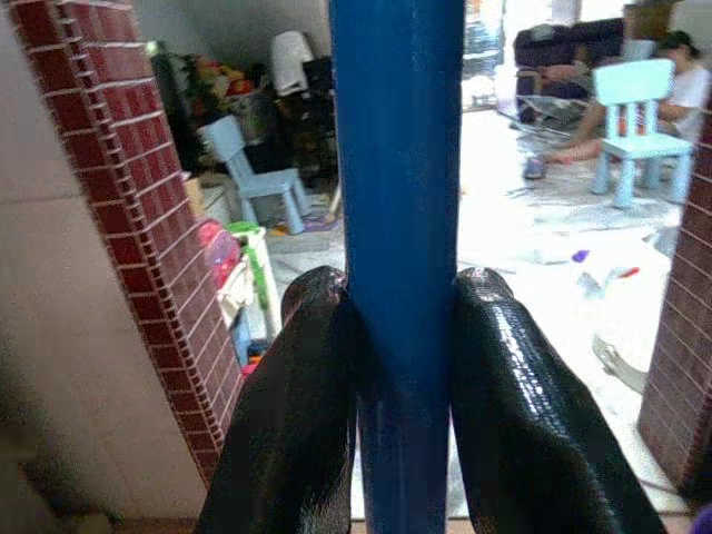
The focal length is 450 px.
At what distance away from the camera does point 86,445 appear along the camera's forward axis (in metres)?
0.898

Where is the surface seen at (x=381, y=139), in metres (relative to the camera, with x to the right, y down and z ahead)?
(0.004, -0.019, 0.069)

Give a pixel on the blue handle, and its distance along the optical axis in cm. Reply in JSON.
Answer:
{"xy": [401, 255], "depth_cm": 7.5}

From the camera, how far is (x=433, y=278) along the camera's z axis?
0.078m

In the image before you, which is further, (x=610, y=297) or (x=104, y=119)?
(x=610, y=297)

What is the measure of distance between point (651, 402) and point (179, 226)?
984 mm

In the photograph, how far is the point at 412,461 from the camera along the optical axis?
9.2cm

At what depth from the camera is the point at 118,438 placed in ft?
2.889

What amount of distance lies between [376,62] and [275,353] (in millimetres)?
46

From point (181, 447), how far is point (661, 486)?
93.3 centimetres

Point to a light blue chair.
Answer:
(639,128)

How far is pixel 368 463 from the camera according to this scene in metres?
0.096

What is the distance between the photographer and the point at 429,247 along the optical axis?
2.97 inches

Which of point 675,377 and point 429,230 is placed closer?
point 429,230

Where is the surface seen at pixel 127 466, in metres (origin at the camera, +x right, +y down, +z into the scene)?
(-0.455, 0.411, 0.913)

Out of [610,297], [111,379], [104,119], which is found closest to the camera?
[104,119]

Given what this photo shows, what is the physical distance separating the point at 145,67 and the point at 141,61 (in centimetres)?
1.1

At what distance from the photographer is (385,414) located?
8.7 cm

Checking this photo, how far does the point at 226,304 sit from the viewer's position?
1042mm
